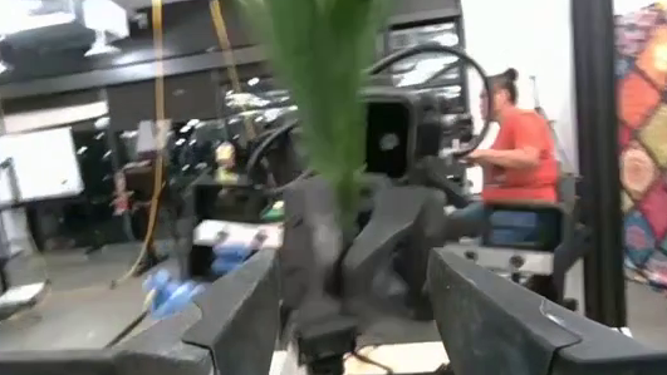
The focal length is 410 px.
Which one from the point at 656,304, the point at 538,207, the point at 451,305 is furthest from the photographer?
the point at 656,304

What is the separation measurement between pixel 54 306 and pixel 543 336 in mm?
4392

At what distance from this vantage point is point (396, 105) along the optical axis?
0.697 feet

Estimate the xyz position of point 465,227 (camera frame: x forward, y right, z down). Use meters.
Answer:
(0.194, 0.062, 0.019)

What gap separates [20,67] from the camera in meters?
4.23

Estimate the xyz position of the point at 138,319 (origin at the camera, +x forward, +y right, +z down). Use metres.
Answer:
(3.044, -1.508, 1.020)

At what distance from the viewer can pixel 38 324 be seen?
122.52 inches

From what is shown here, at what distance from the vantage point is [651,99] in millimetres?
2934

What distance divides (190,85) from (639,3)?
3964 mm

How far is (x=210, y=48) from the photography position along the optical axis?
4.36 metres

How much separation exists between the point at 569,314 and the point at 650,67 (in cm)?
364.4

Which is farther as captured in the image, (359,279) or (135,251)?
(135,251)

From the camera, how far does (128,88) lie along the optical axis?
4349mm

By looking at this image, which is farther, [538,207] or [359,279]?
[538,207]

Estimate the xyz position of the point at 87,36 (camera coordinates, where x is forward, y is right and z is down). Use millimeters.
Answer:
(4263, -2643, -1616)

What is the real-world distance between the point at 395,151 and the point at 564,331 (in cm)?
16.1

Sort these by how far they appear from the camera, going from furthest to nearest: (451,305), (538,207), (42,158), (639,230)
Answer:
(42,158) → (639,230) → (538,207) → (451,305)

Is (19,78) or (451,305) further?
(19,78)

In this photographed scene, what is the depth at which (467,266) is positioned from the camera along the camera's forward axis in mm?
93

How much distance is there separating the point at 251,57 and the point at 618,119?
4279 millimetres

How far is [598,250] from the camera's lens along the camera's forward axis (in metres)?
0.49

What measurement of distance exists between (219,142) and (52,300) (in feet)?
7.28

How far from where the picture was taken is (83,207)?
4462mm
